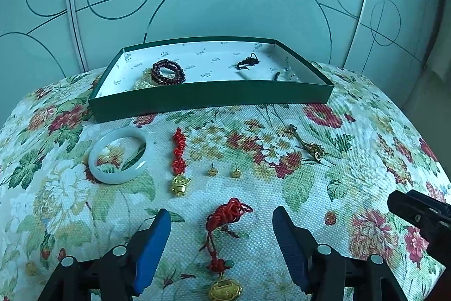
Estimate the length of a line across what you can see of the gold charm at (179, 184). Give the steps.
True size ≈ 1.7 cm
Opposite edges: (175, 193), (184, 175)
Size in pixels = sqrt((184 - 175)^2 + (193 - 175)^2) = 20 px
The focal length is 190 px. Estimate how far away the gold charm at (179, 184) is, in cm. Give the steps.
Distance = focal length * true size / size in pixels = 190 * 1.7 / 20 = 16.1 cm
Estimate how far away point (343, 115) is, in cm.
25.1
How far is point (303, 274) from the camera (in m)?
0.066
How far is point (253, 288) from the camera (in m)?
0.111
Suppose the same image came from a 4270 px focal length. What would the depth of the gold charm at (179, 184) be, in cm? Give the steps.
Distance = focal length * true size / size in pixels = 4270 * 1.7 / 20 = 362.9 cm
